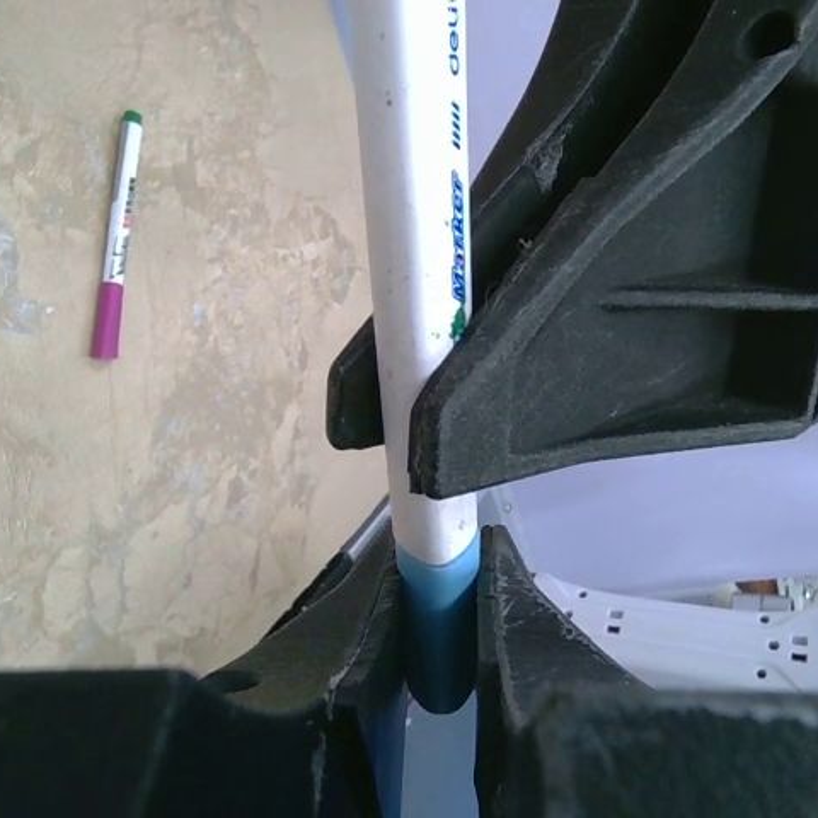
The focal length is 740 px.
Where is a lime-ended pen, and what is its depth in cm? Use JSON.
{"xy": [132, 128], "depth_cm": 40.0}
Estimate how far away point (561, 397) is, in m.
0.107
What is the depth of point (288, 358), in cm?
51.9
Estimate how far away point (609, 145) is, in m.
0.120
